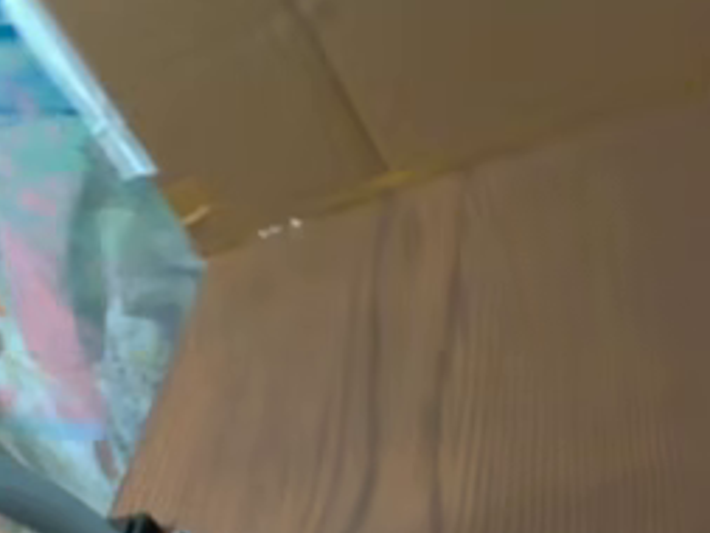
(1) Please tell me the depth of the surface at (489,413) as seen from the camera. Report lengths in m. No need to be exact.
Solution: about 0.57 m
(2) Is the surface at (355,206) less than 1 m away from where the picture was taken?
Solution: yes
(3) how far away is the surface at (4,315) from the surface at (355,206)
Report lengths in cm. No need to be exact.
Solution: about 46 cm
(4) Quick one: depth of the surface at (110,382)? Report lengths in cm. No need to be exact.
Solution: about 107 cm
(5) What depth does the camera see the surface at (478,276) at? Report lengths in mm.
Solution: about 690 mm
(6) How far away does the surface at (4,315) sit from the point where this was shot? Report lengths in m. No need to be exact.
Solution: about 1.03 m
